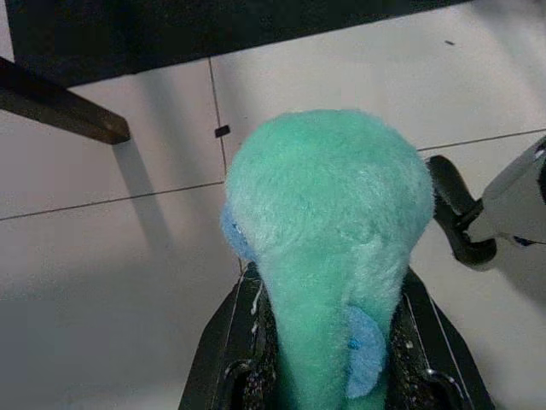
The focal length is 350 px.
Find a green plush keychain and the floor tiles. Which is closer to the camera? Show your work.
Green plush keychain: at (328, 248), depth ≈ 6.9 cm
Floor tiles: at (112, 257), depth ≈ 63.9 cm
Depths: 6.9 < 63.9
Answer: green plush keychain
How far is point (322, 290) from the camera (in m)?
0.069
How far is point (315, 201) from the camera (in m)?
0.070
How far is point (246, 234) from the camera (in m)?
0.079
